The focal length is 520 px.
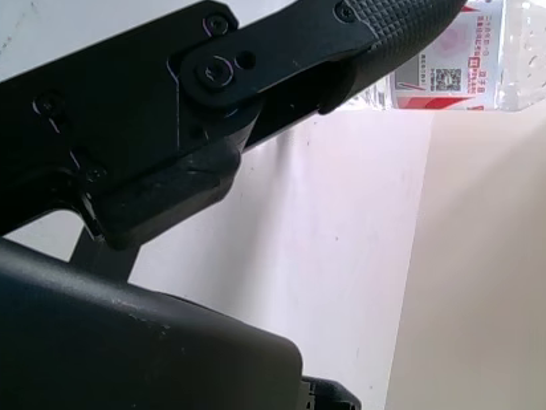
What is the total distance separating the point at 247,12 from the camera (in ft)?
0.803

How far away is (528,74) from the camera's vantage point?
0.759 feet

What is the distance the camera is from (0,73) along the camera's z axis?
12.8cm

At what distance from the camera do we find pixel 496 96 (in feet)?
0.787
